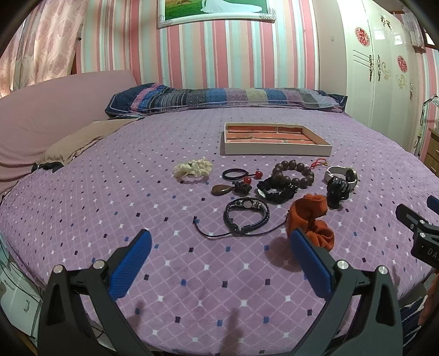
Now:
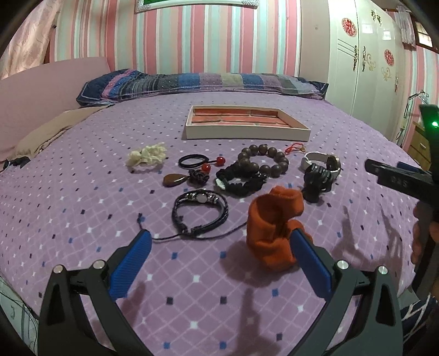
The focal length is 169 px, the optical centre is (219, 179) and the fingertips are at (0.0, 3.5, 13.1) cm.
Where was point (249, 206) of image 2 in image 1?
[290, 207]
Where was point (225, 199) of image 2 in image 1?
[267, 205]
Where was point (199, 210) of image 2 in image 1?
[245, 214]
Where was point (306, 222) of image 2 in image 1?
[329, 223]
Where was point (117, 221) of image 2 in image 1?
[174, 222]
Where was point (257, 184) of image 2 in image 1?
[289, 193]
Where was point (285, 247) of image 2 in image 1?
[314, 237]
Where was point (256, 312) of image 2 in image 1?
[292, 292]
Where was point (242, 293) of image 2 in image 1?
[281, 277]
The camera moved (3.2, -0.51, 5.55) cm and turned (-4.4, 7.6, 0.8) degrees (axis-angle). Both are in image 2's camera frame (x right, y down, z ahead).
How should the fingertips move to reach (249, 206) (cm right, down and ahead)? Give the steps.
In image 1: (290, 207)
Lens distortion: too large to triangulate
Depth by eye ≈ 13.6 cm
Right of the camera = (x - centre x) * depth / focal length = (249 - 219) * 13.6 / 169 = 2.4 cm
Down from the camera = (y - centre y) * depth / focal length = (206 - 179) * 13.6 / 169 = 2.2 cm
From the fingertips = (right, down, depth) - fingertips = (2.4, 2.2, 13.6) - (0.0, 3.5, 13.1) = (2.4, -1.3, 0.5) cm
Between the fingers? maybe
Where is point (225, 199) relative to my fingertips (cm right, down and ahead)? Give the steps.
In image 1: (267, 205)
Lens distortion: too large to triangulate
Depth by eye ≈ 20.7 cm
Right of the camera = (x - centre x) * depth / focal length = (225 - 219) * 20.7 / 169 = 0.7 cm
Down from the camera = (y - centre y) * depth / focal length = (199 - 179) * 20.7 / 169 = 2.4 cm
From the fingertips = (right, down, depth) - fingertips = (0.7, 2.4, 20.7) - (0.0, 3.5, 13.1) = (0.7, -1.1, 7.6) cm
Between the fingers? no
